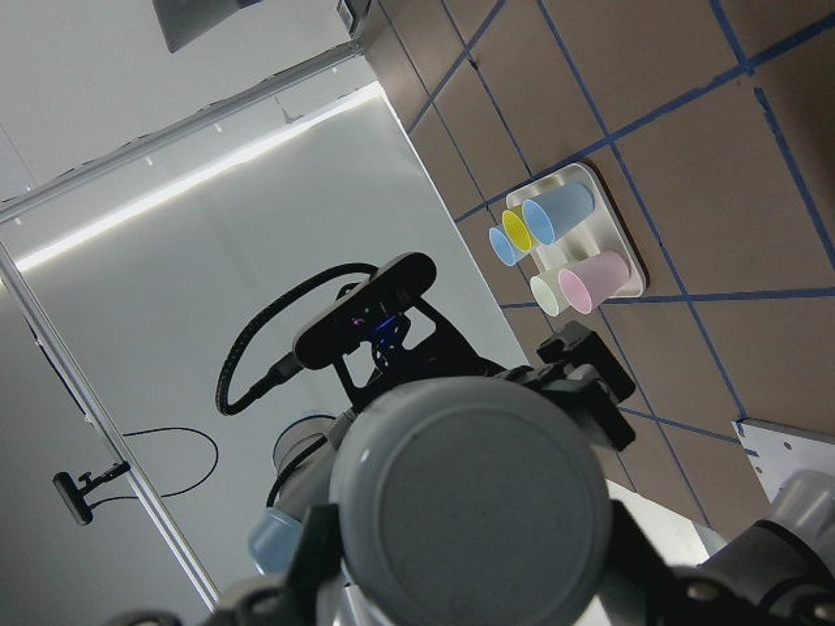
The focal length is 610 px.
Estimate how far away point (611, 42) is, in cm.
69.5
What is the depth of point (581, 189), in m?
0.889
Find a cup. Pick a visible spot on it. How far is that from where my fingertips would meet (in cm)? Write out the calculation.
Where the fingertips would meet: pixel (464, 531), depth: about 16.0 cm
Cup: pixel (590, 281), depth: about 87.7 cm
Forward = object depth - fingertip depth = 87.7 - 16.0 = 71.7 cm
Right of the fingertips: about 23.4 cm
Down from the fingertips: about -10.4 cm
Distance = sqrt(forward^2 + right^2 + down^2) = sqrt(71.7^2 + 23.4^2 + (-10.4)^2) = 76.1 cm
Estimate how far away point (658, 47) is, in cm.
63.8
